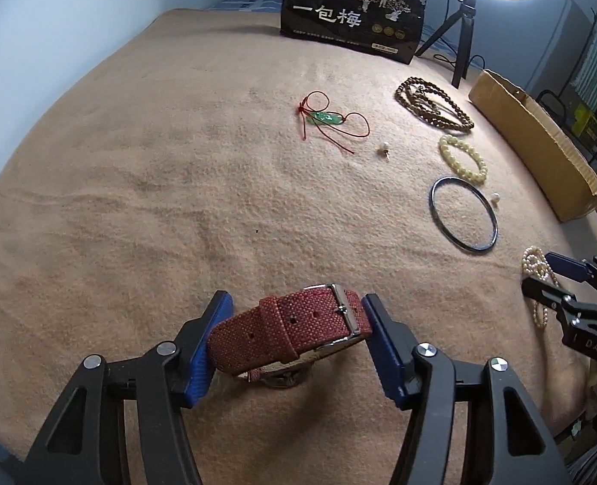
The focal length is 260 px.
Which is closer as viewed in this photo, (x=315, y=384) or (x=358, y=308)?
(x=358, y=308)

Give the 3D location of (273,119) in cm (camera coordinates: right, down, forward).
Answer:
(-2.0, -10.1, 20.2)

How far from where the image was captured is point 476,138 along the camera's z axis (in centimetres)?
25.1

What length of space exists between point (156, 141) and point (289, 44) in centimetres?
27.1

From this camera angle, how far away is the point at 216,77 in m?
0.230

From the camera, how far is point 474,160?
0.224 metres

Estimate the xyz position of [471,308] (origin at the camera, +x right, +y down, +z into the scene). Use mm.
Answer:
(113, 44, 143)

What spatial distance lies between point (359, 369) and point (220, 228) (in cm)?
10.8

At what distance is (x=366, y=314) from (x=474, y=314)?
0.321 ft

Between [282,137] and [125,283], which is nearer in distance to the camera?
[125,283]

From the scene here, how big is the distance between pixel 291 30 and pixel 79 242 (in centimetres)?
42.4

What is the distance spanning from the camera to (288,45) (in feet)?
1.012

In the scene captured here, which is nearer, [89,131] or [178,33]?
[89,131]

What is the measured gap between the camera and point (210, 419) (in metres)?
0.097

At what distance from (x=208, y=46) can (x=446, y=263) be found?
1.267ft

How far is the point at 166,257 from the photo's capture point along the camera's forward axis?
135 mm

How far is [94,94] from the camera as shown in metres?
0.203

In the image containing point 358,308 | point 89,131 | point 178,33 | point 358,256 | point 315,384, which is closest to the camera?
point 358,308

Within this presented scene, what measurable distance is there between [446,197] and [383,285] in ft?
0.336

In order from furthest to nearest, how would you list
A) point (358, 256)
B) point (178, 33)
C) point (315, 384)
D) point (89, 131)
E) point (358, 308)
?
1. point (178, 33)
2. point (89, 131)
3. point (358, 256)
4. point (315, 384)
5. point (358, 308)

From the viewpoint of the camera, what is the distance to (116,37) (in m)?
0.264

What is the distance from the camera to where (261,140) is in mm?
188

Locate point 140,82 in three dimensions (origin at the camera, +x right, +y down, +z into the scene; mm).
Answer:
(-178, -179, 219)
